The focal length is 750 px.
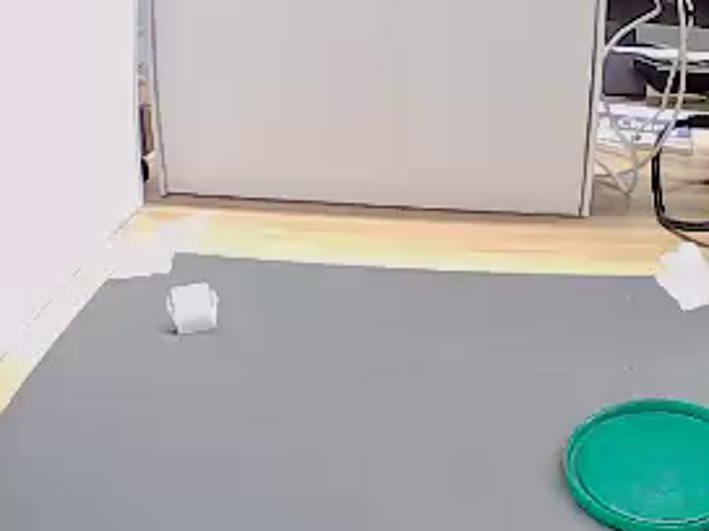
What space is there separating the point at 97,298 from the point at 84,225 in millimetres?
69

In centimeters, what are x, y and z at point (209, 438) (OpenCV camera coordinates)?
(-7.0, 8.1, 31.7)

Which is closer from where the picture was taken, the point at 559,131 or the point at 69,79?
the point at 69,79

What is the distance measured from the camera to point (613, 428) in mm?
305

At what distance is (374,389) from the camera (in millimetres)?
353

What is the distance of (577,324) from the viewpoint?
1.294ft

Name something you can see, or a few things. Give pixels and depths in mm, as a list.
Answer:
- terminal (191, 308): 395 mm
- lid (663, 467): 276 mm

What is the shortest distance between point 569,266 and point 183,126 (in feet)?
1.020

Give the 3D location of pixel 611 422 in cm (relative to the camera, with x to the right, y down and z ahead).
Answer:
(11.1, 7.3, 30.8)

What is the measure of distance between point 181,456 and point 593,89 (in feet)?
1.191

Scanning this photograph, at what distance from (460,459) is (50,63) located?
34.1 cm

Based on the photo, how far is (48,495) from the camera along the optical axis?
0.268m

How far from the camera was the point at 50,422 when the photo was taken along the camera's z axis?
31.8 centimetres

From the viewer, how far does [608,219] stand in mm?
517

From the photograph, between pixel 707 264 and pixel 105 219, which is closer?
pixel 707 264

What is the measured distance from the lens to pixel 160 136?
568mm

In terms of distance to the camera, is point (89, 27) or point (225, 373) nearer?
point (225, 373)

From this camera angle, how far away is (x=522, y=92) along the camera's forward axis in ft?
1.602
